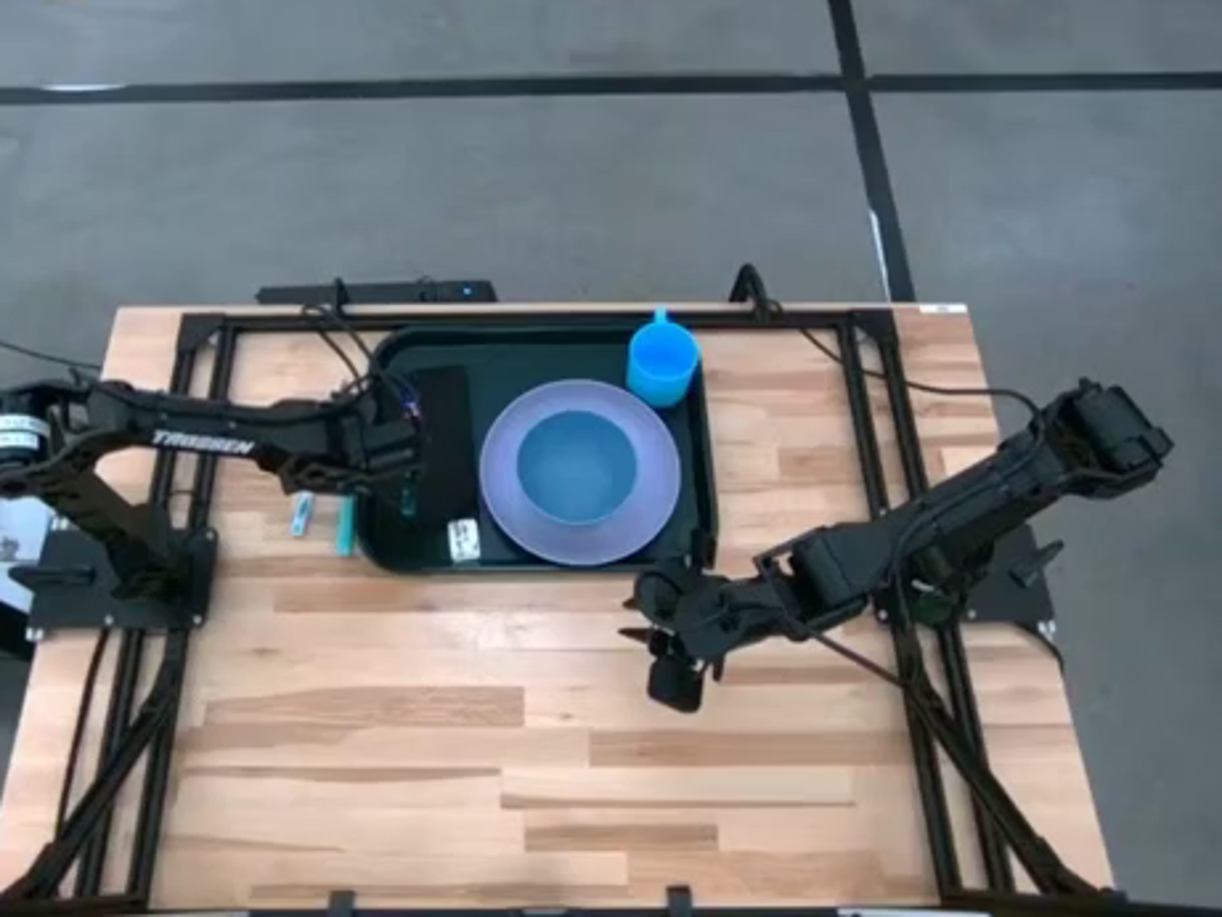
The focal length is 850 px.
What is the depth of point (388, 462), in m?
0.877
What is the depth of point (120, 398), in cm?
69.6
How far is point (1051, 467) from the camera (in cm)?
64.9
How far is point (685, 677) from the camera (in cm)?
81.1
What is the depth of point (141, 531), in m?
0.889
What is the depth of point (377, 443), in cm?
86.5
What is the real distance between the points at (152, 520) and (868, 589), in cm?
71.7
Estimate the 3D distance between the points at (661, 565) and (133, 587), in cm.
57.4
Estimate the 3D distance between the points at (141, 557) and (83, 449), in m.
0.241
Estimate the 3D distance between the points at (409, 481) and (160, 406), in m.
0.328
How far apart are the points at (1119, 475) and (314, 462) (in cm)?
68.1
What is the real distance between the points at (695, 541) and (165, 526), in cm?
57.6
